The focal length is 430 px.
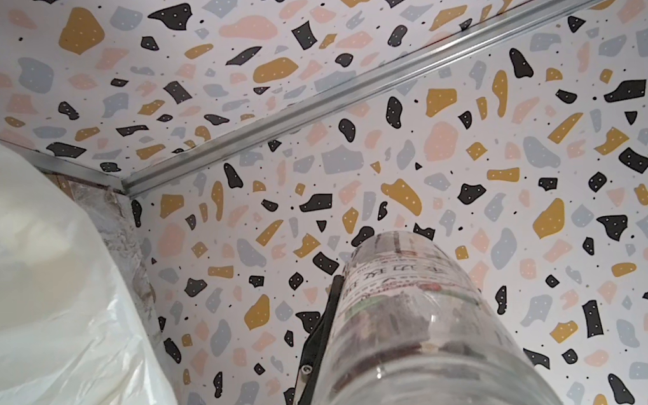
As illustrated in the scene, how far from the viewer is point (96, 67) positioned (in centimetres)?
48.8

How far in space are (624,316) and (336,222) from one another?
458mm

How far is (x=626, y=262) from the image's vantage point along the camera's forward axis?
653mm

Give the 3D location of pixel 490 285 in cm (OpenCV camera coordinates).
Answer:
(26.2, 12.6, 67.6)

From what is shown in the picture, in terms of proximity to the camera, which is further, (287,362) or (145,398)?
(287,362)

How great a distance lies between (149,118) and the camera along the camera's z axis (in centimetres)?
61.7

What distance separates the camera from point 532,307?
0.664 metres

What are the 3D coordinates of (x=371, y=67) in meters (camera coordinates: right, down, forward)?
(0.072, -0.192, 0.694)

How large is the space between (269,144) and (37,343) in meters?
0.610

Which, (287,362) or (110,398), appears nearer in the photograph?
(110,398)

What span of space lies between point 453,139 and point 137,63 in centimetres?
47.0

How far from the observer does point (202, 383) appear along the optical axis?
709 millimetres

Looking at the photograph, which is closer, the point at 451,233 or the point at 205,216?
the point at 451,233

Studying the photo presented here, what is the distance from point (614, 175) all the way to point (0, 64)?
0.801 m

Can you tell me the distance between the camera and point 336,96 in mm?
715

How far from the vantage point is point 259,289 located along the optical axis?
71.8 cm

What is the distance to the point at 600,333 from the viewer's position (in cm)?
64.7
